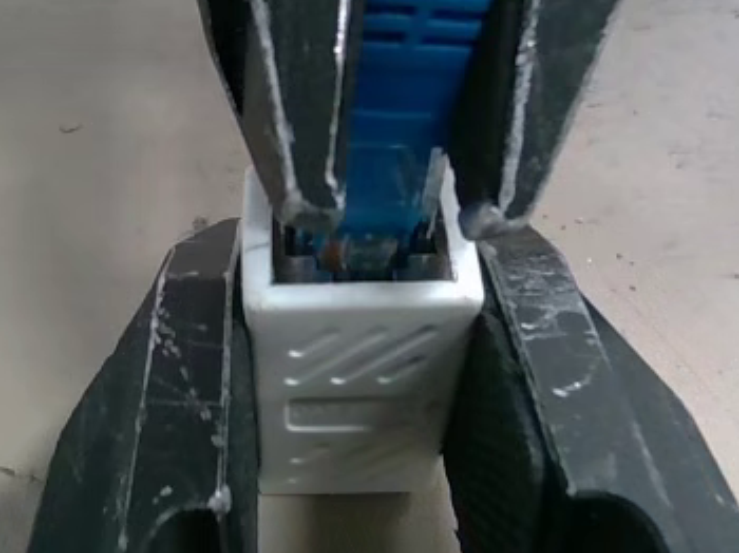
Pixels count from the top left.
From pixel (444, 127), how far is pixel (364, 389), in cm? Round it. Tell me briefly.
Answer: Pixel (444, 127) and pixel (364, 389) are 3 cm apart.
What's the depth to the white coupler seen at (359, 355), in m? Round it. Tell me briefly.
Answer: The depth of the white coupler seen at (359, 355) is 0.08 m.
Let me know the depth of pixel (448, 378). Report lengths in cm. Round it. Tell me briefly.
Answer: Pixel (448, 378) appears at a camera distance of 8 cm.
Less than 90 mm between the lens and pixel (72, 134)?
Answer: No
